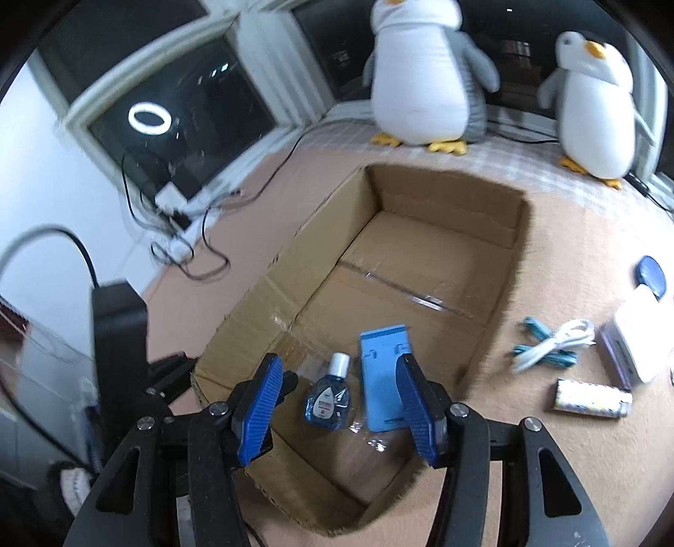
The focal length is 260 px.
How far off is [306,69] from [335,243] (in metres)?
0.498

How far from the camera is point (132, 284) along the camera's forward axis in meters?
0.379

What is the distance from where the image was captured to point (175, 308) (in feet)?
1.113

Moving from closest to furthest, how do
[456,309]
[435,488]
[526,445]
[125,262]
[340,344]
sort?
[526,445] → [435,488] → [456,309] → [340,344] → [125,262]

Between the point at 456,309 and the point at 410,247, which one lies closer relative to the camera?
the point at 456,309

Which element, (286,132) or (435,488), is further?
(286,132)

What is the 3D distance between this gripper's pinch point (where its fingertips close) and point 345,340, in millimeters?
85

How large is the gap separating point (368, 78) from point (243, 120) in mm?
324

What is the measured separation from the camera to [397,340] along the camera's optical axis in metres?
0.194

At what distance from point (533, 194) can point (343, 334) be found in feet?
0.871

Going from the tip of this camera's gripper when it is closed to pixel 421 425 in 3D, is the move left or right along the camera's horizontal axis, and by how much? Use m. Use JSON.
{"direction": "right", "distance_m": 0.025}

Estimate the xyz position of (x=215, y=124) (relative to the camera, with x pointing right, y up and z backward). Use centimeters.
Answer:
(-27.1, 37.0, -44.1)

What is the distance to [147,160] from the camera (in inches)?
13.14

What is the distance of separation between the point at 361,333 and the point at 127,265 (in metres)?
0.442

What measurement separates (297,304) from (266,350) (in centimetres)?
5.2

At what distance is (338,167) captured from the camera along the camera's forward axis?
14.87 inches

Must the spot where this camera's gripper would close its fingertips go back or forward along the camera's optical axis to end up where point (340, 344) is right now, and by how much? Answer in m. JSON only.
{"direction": "forward", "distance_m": 0.084}

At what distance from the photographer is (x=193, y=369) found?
0.601 ft

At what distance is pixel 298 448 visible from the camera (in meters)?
0.176

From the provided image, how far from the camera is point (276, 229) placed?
341 mm

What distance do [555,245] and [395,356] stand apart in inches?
7.53

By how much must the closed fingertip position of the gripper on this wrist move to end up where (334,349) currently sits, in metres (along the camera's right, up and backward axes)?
(-0.004, -0.012, -0.084)

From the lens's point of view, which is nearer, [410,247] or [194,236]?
[410,247]

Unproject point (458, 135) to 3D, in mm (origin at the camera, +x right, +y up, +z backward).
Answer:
(171, 221, -292)

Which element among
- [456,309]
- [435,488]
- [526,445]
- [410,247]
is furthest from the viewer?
[410,247]

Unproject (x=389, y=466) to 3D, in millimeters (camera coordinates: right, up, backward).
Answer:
(36, -120, -147)

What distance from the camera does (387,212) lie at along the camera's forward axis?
0.895 feet
